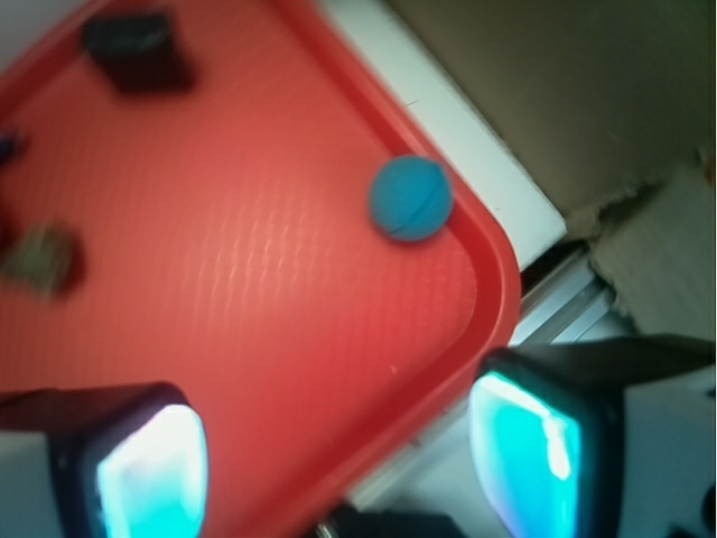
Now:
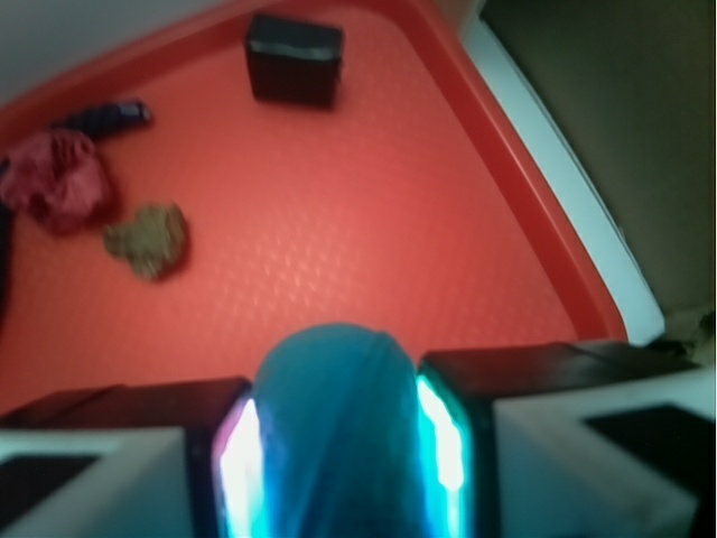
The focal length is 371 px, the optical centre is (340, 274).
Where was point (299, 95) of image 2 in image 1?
[155, 84]
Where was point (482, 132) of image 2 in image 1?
[341, 77]
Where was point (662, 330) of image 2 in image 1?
[564, 231]
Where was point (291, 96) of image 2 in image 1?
[149, 87]
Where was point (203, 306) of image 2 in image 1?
[109, 307]
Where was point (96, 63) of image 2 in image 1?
out of view
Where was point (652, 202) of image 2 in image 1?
[521, 107]
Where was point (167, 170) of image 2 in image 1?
[50, 188]
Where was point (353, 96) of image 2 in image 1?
[211, 71]
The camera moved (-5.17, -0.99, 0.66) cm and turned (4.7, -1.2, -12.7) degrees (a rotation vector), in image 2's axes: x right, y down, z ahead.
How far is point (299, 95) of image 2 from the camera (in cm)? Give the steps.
Match in image 1: (155, 84)
Lens distortion: too large to triangulate
Depth by eye ~ 20.2 cm
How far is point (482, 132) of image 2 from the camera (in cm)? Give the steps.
Match in image 1: (341, 77)
Lens distortion: small
With the camera's turn undone = (341, 77) rotated by (-4.7, 1.2, 12.7) degrees = (387, 120)
Disparity in x = 387 - 482 = -95 px
Pixels from centre = 387 - 340 = 47 px
Depth = (focal length * move right - pixels from centre * move ahead) / disparity = (371 * (-5.17) - 47 * 0.66) / (-95) = (-1918.07 - 31.02) / (-95) = -1949.09 / (-95) = 20.5 cm
